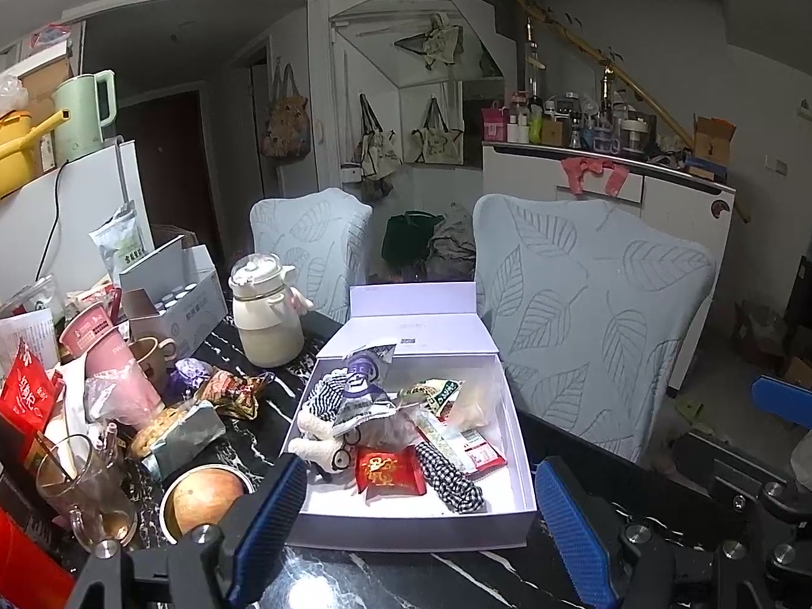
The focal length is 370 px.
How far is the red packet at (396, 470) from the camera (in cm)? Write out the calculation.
Physical size: about 6.3 cm
Edges: (356, 470), (421, 471)
Apparent size = sqrt((421 - 356)^2 + (471 - 470)^2) = 65 px
Distance from the camera = focal length * physical size / apparent size = 370 * 6.3 / 65 = 35.9 cm
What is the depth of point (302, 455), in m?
0.323
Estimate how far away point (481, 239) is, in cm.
64.8
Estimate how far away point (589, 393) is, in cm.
57.6
